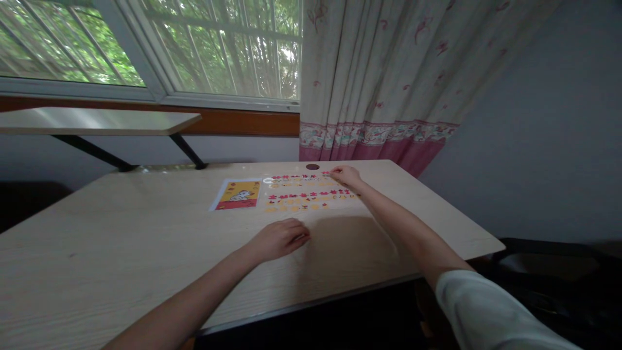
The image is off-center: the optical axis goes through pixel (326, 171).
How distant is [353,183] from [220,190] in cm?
38.8

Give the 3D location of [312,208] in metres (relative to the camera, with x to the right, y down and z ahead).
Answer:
(-0.038, 0.131, 0.400)

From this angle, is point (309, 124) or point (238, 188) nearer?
point (238, 188)

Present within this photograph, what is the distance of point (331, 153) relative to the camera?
0.752 m

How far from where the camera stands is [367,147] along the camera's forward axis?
0.839 metres

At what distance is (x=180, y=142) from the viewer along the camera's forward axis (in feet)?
1.380

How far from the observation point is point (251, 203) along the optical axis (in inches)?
15.72

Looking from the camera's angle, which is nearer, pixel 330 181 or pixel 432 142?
pixel 330 181

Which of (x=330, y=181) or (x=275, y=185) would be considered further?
(x=330, y=181)

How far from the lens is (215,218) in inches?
13.73

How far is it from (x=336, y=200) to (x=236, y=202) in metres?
0.273

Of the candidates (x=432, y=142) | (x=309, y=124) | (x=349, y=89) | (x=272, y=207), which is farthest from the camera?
(x=432, y=142)

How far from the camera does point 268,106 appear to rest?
70.2 cm

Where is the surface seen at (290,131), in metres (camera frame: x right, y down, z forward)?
(-0.190, -0.279, 0.785)

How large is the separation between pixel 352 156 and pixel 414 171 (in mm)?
560

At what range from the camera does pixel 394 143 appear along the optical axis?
94.2 centimetres

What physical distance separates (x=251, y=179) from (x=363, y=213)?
372 mm

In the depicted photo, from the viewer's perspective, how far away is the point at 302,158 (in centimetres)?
80.9

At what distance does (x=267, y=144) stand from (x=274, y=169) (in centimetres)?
35.1

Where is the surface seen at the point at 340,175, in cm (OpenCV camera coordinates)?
(4.2, 1.4, 45.9)

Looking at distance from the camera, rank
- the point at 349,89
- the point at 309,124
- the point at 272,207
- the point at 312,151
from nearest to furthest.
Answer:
the point at 272,207 → the point at 349,89 → the point at 309,124 → the point at 312,151

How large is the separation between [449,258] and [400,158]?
890 millimetres

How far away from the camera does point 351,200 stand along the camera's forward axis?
0.441m
